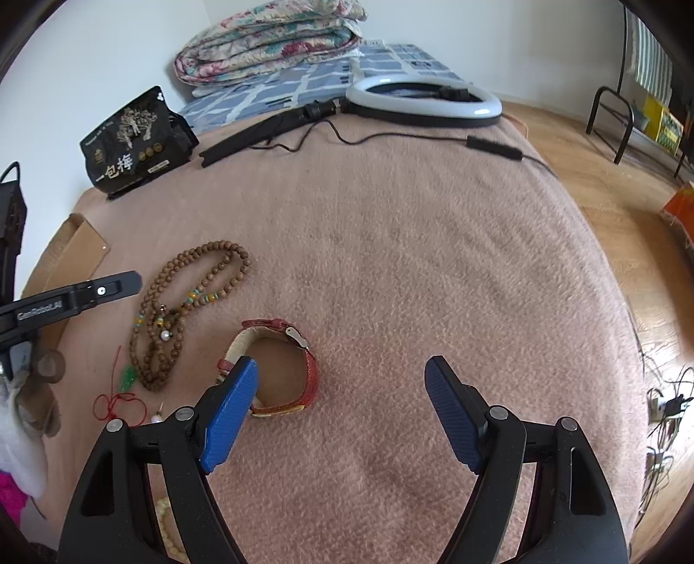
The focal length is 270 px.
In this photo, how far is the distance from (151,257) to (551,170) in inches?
18.62

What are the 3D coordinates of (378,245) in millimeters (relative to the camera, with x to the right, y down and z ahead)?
(27, -31, 191)

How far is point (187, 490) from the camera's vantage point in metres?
0.041

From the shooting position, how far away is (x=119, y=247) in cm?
26.8

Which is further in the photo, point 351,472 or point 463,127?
point 463,127

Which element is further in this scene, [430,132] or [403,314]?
[430,132]

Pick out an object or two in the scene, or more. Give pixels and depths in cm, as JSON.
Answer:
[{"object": "red watch", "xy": [278, 369], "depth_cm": 15.3}]

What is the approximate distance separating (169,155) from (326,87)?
371 millimetres

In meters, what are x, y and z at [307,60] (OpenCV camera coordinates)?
(-0.122, -0.829, 0.703)

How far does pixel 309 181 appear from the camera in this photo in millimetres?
249

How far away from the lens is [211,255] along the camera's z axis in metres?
0.217

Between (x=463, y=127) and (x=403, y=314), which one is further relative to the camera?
(x=463, y=127)

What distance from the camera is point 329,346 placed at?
157mm

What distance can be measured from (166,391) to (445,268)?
21.8cm

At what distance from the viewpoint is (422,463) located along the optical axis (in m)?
0.114

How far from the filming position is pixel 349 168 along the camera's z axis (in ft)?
0.821

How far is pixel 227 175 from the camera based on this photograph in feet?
0.957

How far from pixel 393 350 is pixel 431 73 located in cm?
72.6
